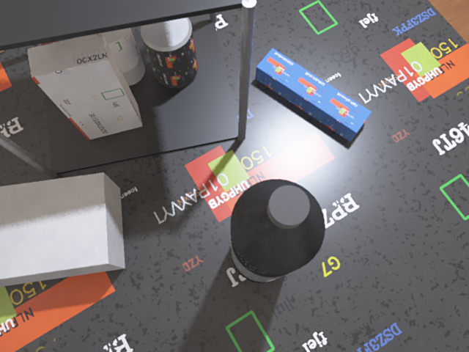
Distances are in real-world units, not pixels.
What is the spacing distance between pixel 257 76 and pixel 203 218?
0.835 ft

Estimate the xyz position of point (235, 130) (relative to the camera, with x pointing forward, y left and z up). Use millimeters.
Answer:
(639, -2, 73)

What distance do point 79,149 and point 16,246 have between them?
0.182m

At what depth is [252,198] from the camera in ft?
1.138

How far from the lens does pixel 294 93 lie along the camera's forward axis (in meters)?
0.631

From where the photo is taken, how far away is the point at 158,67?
60.5 centimetres

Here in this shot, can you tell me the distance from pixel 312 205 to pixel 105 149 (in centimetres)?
39.9

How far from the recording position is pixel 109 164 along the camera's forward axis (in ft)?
2.059

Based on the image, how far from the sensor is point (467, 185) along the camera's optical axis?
0.619m

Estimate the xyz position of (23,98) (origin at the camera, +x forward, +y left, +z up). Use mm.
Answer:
(661, 352, 129)

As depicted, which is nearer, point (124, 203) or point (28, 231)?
point (28, 231)

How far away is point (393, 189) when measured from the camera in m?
0.617

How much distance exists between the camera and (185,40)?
56.3 centimetres

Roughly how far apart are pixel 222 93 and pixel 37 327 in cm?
44.6

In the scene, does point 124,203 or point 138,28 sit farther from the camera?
point 138,28

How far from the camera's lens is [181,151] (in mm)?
635

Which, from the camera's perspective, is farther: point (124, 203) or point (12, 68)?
point (12, 68)

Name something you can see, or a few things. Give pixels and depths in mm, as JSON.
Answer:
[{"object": "box", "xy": [86, 84], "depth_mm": 495}]
